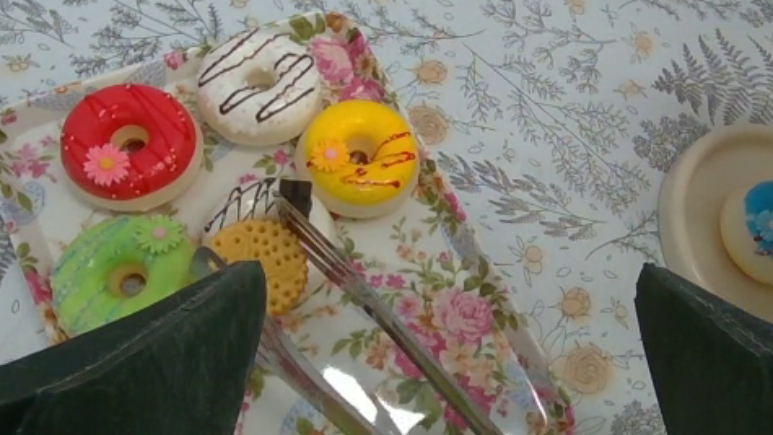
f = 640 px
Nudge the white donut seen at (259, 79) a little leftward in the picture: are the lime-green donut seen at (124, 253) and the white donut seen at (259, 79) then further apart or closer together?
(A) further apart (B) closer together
B

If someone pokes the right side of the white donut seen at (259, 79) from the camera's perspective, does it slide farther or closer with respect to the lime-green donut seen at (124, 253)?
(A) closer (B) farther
A

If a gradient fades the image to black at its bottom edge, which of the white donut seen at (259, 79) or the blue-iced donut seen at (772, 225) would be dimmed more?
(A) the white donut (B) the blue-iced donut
B

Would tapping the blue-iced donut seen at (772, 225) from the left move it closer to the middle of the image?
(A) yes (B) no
B

